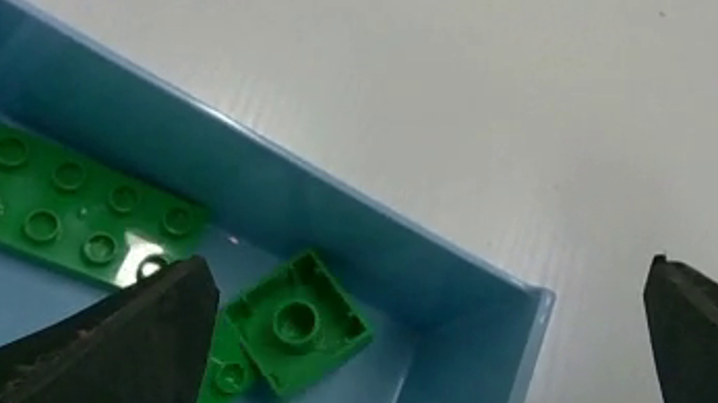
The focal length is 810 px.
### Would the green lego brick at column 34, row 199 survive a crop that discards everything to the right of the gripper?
Yes

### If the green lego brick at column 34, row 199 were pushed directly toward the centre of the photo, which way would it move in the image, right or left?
Right

